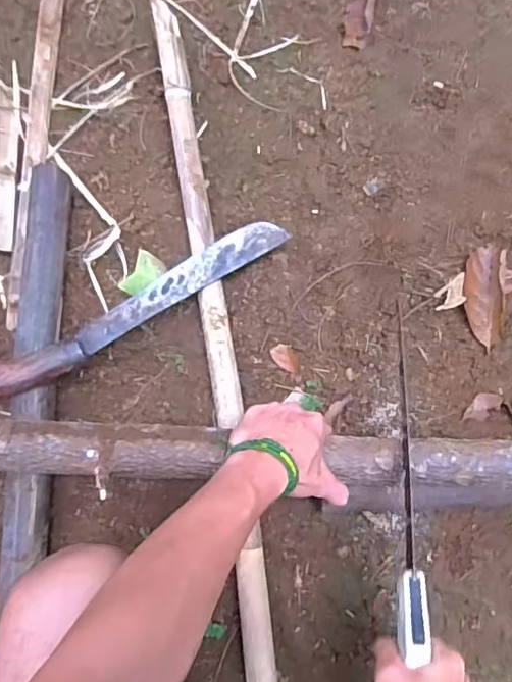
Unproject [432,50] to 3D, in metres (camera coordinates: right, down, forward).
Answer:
(0.230, -0.364, 0.737)

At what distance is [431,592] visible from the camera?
0.615 m

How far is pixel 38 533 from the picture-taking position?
0.617 meters

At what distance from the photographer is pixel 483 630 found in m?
0.606

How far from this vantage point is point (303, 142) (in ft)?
2.360

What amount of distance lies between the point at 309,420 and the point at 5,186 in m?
0.454

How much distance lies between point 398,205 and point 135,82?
35.7cm

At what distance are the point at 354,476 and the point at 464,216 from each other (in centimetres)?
34.3

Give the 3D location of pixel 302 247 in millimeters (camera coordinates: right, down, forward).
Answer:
(61, -108, 689)

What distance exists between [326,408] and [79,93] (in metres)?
0.490

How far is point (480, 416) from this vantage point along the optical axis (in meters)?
0.651

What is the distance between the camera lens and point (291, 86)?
738 mm

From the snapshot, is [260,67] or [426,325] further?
[260,67]

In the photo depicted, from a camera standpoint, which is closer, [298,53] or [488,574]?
[488,574]

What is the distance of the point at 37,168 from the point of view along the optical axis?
0.679 metres

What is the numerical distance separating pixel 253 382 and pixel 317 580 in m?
0.234

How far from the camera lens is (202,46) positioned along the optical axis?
0.748m

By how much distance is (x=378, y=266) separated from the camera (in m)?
0.673

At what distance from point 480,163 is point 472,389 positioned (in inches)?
10.91

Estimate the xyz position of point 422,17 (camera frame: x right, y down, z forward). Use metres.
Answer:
(0.220, -0.411, 0.750)
